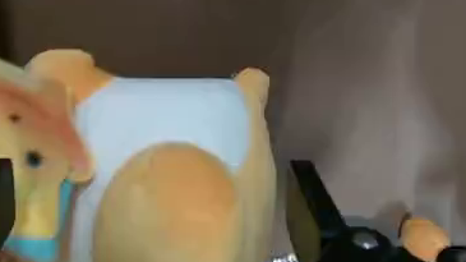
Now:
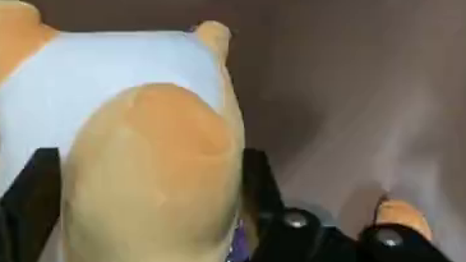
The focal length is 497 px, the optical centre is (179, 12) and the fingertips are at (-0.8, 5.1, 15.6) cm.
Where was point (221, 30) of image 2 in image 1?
[260, 76]
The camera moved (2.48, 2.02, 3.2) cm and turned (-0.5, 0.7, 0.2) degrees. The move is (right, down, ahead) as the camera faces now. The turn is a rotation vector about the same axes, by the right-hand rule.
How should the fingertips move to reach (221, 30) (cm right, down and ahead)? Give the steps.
Same point in image 1: (260, 76)
Lens distortion: small
Without the rotation = (260, 76) rotated by (0.5, -0.7, -0.2) degrees = (254, 71)
Shift in y = 71 - 30 = 41 px
Pixels from centre = 71 - 12 = 59 px
Depth = (focal length · move down - pixels from centre · move ahead) / shift = (497 · 2.02 - 59 · 3.2) / 41 = (1003.94 - 188.8) / 41 = 815.14 / 41 = 19.9 cm
Right of the camera = (x - centre x) · depth / focal length = (221 - 179) · 19.9 / 497 = 1.7 cm
Down from the camera = (y - centre y) · depth / focal length = (30 - 12) · 19.9 / 497 = 0.7 cm
From the fingertips = (right, down, depth) - fingertips = (1.7, 0.7, 19.9) - (-0.8, 5.1, 15.6) = (2.5, -4.4, 4.3) cm
Would the fingertips close on that exact spot? no
